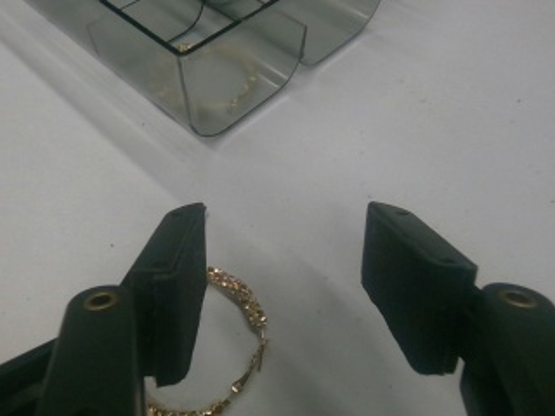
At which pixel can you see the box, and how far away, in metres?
(243, 52), 0.128 metres

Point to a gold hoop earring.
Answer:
(240,345)

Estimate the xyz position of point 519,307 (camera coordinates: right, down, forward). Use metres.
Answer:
(0.039, 0.016, 0.064)

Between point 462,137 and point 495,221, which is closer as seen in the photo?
point 495,221

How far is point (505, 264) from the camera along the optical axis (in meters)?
0.133

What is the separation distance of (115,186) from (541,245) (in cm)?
15.3

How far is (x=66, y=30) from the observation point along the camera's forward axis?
17.0cm

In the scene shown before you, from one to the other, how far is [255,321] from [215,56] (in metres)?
0.083

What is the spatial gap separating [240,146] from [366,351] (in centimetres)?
8.7

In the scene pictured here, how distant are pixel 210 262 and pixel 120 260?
30mm

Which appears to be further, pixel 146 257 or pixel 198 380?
pixel 198 380

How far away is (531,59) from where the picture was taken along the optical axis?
19.4 centimetres

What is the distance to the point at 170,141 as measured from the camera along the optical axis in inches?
5.85

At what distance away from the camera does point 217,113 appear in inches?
5.44

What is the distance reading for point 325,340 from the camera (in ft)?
0.372

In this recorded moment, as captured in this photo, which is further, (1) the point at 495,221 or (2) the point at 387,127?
(2) the point at 387,127

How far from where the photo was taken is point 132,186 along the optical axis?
5.34 inches

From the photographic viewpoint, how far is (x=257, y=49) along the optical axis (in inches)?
5.21

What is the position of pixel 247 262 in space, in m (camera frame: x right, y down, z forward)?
(-0.010, 0.018, 0.124)
